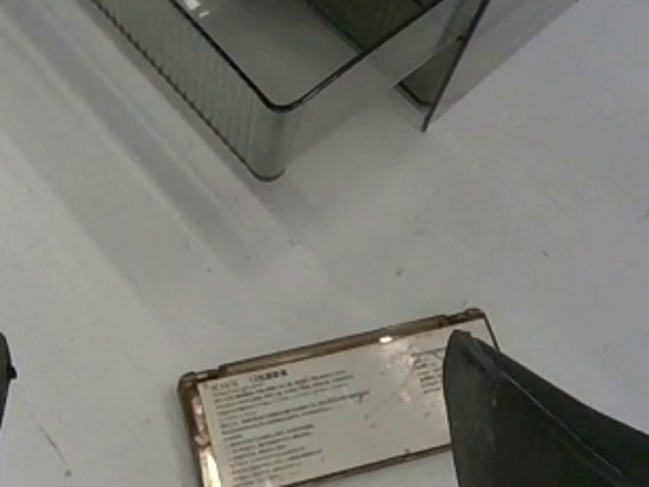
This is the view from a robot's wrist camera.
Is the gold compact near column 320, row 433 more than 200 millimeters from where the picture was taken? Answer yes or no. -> yes
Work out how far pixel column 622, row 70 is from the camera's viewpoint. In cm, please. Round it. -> approx. 43 centimeters
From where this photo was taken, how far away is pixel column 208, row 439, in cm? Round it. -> approx. 30 centimeters
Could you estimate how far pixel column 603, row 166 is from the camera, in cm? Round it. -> approx. 40 centimeters
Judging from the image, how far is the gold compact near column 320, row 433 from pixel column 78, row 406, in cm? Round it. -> approx. 9 centimeters
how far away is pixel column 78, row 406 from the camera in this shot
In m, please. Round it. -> approx. 0.31 meters
